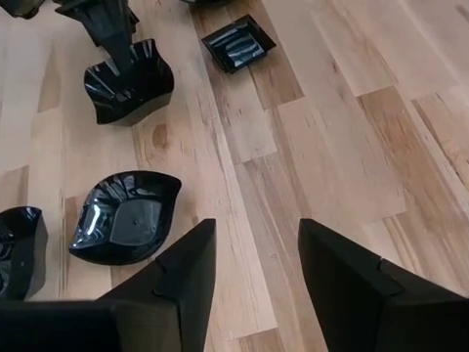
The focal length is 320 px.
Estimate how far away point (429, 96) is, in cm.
29.0
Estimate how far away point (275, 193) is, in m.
0.28
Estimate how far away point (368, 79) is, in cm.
31.0
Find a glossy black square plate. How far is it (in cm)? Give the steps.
Location: (239, 44)
Edges: (214, 57), (263, 31)
Span in pixels = sqrt((263 - 214)^2 + (57 - 31)^2) = 55 px
Actual span: about 6.0 cm
Distance = focal length * actual span / span in pixels = 320 * 6.0 / 55 = 34.9 cm
